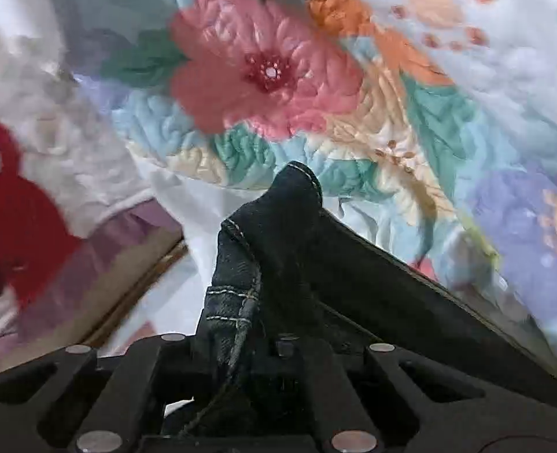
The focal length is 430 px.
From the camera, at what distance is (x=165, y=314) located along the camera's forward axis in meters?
0.470

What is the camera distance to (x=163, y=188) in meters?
0.387

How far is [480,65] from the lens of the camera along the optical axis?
0.625 feet

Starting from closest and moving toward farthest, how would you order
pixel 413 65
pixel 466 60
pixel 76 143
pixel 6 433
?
pixel 6 433 < pixel 466 60 < pixel 413 65 < pixel 76 143

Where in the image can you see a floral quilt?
(404, 50)

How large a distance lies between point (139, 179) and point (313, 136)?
0.605 ft

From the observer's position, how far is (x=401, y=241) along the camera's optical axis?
1.185ft

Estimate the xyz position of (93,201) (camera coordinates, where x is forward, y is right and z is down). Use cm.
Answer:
(41.6, -19.0, -2.5)

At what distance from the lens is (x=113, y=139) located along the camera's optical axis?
38.7 centimetres

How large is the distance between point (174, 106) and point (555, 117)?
277 millimetres

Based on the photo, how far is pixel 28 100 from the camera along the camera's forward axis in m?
0.331

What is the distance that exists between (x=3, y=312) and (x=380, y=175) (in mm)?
389

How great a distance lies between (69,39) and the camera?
0.277 metres

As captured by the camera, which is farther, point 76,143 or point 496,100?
point 76,143

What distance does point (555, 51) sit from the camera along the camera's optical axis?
0.160 meters

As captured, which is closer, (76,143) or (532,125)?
(532,125)

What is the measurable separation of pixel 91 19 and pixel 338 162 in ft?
0.772

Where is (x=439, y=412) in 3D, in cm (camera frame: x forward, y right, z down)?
(6.5, 2.8, 3.1)
